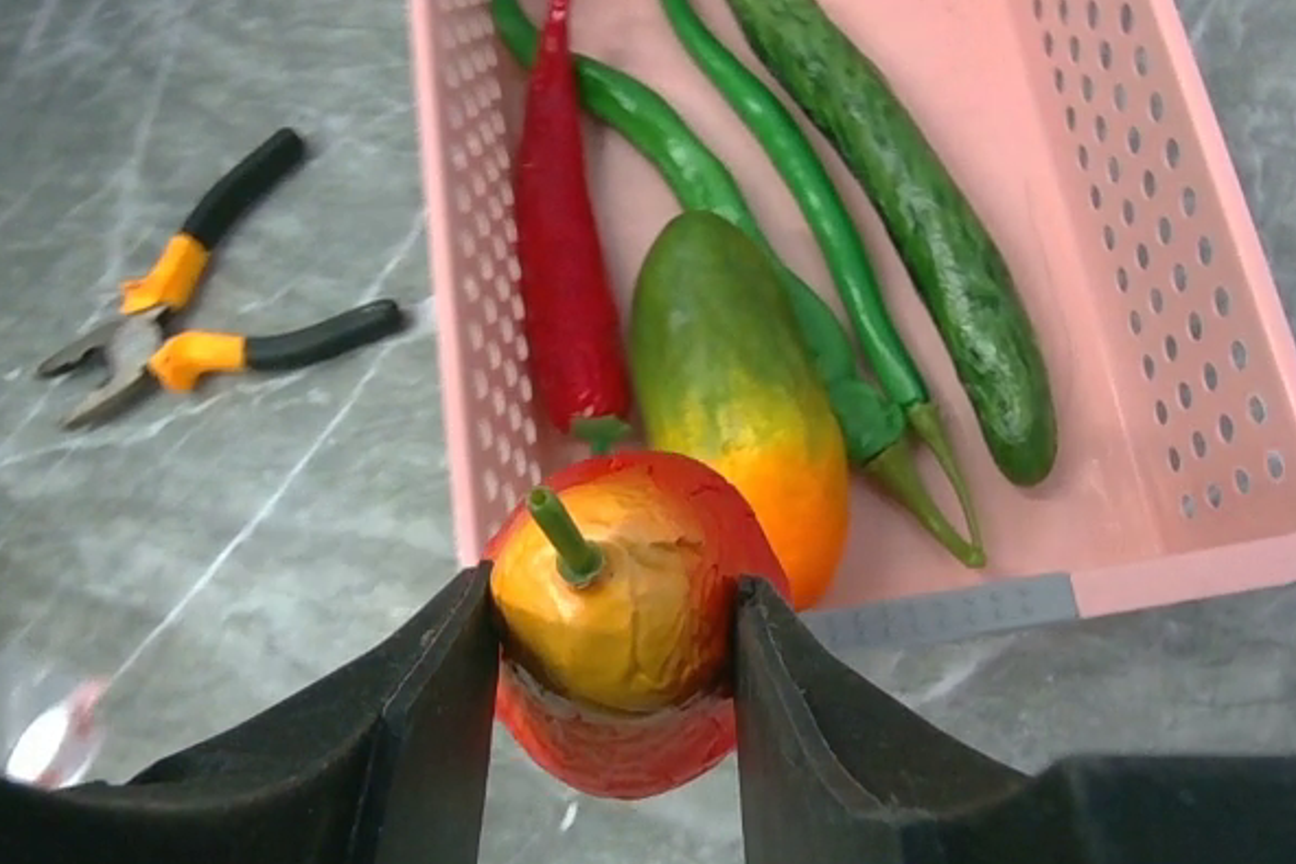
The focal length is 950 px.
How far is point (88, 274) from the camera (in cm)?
38.1
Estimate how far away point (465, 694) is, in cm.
11.1
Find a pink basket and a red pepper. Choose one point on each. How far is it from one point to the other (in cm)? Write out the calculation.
Pink basket: at (1027, 44), depth ≈ 33.7 cm
Red pepper: at (576, 333), depth ≈ 30.9 cm
Difference across the image ≈ 19.2 cm
Depth difference = 33.7 - 30.9 = 2.8 cm
Distance = sqrt(difference across the image^2 + depth difference^2) = sqrt(19.2^2 + 2.8^2) = 19.4 cm
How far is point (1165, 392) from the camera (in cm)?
28.1
